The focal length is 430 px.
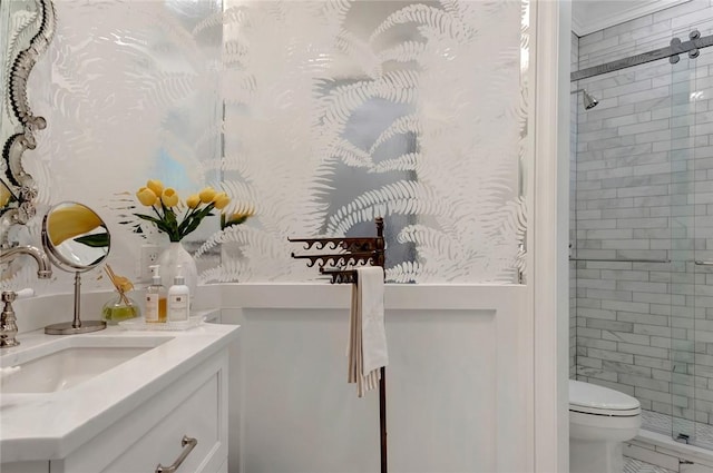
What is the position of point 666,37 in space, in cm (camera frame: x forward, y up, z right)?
(254, 117, 182)

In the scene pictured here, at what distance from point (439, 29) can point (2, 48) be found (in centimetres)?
125

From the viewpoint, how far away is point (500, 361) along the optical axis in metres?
1.47

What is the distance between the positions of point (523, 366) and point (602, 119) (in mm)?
2029

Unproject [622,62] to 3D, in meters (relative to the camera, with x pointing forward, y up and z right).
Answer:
(2.64, 1.06, 1.62)

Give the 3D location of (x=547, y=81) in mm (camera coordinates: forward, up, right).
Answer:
(1450, 518, 639)

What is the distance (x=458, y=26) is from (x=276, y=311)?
1.19 metres

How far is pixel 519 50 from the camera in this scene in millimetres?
1497

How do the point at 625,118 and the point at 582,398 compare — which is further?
the point at 625,118

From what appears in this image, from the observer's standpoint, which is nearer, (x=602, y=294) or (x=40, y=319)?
(x=40, y=319)

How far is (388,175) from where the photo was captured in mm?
1527

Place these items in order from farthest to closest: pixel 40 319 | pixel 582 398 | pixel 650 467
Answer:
pixel 650 467 > pixel 582 398 > pixel 40 319

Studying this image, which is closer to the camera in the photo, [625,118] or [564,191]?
[564,191]

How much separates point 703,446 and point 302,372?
82.9 inches

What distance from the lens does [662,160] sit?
2.53 metres

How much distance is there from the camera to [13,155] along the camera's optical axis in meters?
1.01

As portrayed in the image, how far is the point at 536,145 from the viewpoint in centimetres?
147

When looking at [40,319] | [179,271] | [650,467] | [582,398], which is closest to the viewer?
[40,319]

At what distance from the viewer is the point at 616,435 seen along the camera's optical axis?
5.78 ft

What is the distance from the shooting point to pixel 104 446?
58 centimetres

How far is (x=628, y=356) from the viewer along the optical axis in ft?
8.67

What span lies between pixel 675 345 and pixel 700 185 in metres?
0.91

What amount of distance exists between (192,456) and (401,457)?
863mm
